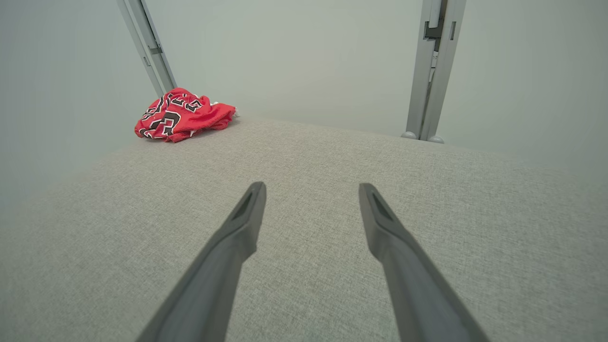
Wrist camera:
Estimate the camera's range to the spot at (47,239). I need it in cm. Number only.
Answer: 27.4
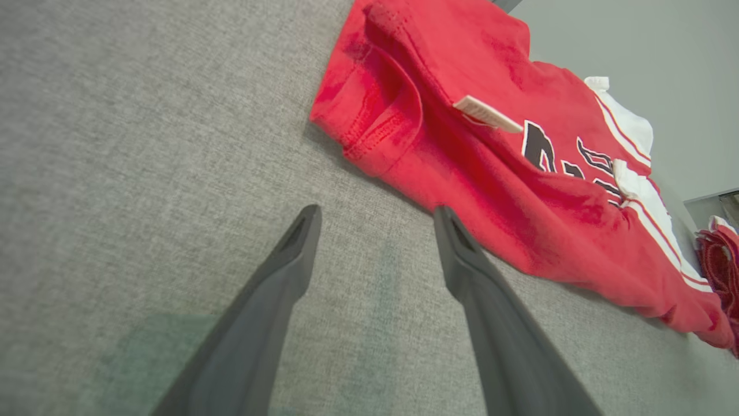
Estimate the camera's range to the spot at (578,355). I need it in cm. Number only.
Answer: 17.0
